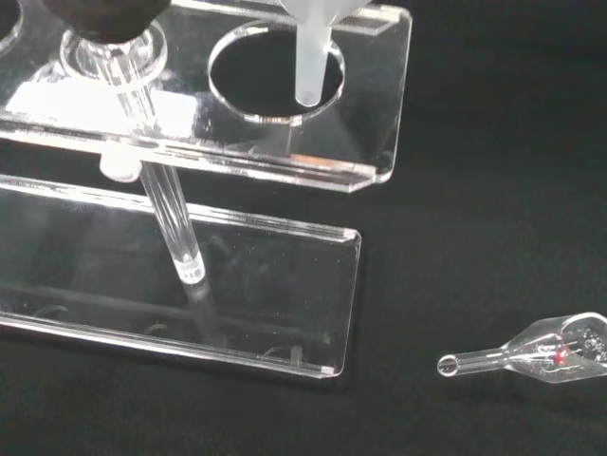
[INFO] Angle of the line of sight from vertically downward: 29°
